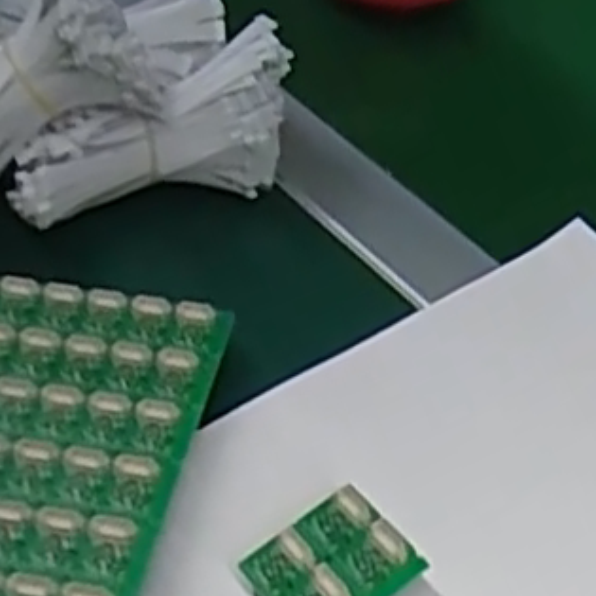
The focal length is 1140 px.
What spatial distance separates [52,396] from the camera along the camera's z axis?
0.384m

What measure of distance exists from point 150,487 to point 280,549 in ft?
0.150

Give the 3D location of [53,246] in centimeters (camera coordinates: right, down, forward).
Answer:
(-9.5, -2.1, 45.9)

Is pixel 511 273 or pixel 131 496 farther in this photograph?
pixel 511 273

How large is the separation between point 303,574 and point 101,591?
2.22 inches

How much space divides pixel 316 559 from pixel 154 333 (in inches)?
4.06

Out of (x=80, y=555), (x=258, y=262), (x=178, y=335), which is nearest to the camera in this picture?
(x=80, y=555)

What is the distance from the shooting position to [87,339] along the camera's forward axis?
402mm

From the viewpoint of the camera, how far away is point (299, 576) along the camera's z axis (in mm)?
339

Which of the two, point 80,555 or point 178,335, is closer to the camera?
point 80,555

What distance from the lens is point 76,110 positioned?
0.434 metres

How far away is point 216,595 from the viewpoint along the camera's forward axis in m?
0.352

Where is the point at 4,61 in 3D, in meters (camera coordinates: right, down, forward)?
(-0.108, -0.087, 0.423)

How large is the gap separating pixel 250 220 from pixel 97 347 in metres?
0.100

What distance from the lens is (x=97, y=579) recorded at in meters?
0.341

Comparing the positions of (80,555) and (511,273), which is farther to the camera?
(511,273)

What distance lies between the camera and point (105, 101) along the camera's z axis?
1.413 feet

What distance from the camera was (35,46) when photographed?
418 mm

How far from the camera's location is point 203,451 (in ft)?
1.278

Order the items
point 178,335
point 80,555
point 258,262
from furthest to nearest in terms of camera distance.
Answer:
point 258,262
point 178,335
point 80,555

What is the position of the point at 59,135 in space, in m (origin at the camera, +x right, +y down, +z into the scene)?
(-0.090, -0.062, 0.437)

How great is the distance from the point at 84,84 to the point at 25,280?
0.243 feet

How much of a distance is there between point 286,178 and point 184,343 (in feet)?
0.372
